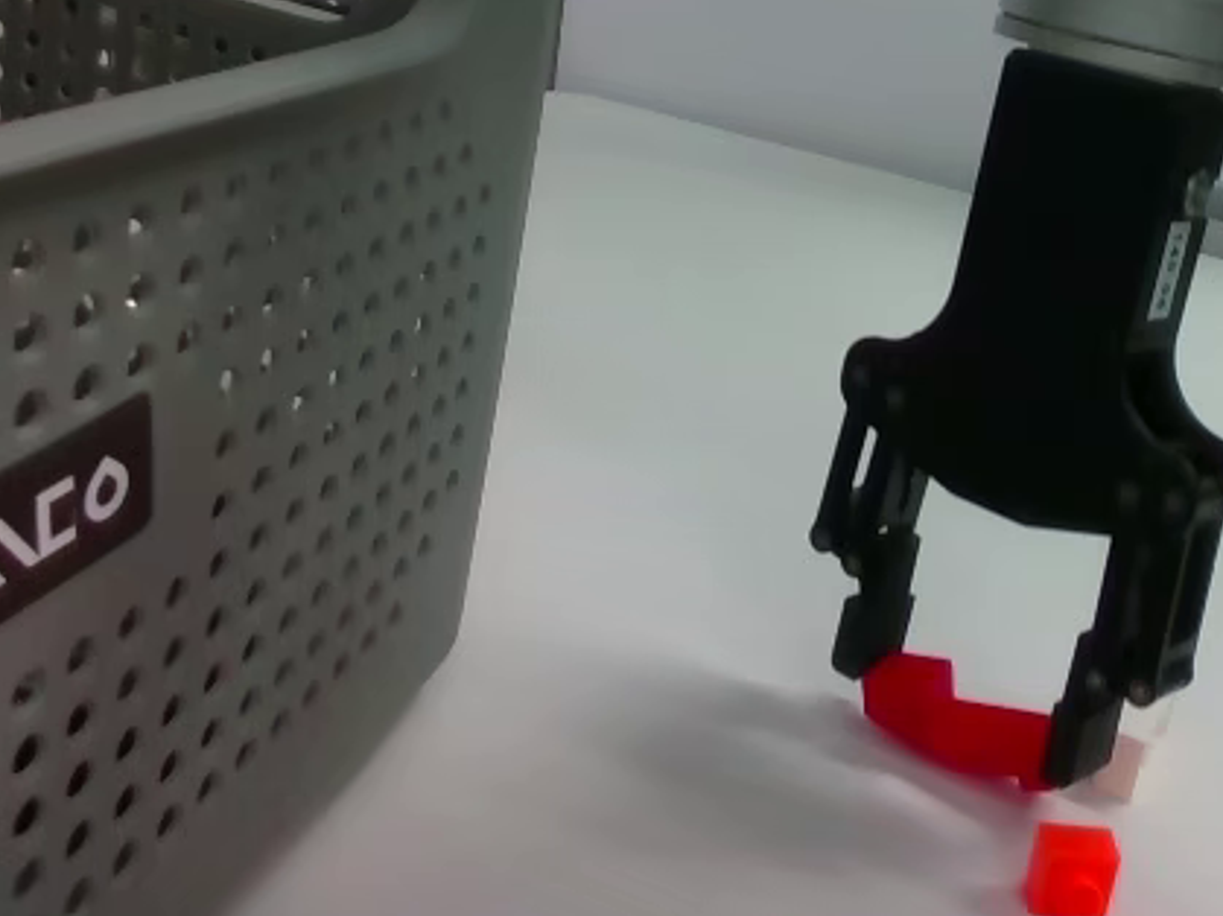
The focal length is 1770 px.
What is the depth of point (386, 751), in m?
0.368
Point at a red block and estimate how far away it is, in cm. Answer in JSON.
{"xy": [947, 722], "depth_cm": 39.7}
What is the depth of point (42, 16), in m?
0.422
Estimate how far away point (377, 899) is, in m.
0.326
